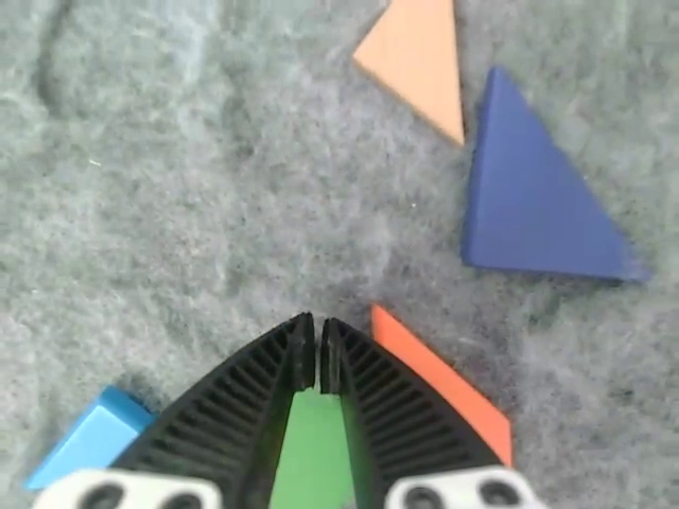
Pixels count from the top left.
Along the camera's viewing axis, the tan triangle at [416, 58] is 11.3 centimeters out.
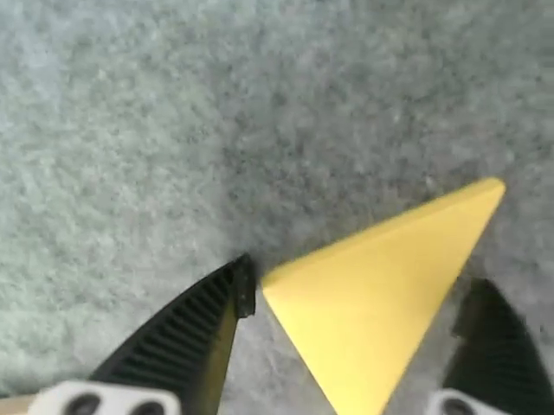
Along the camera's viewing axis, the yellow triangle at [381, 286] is 11.2 centimeters out.
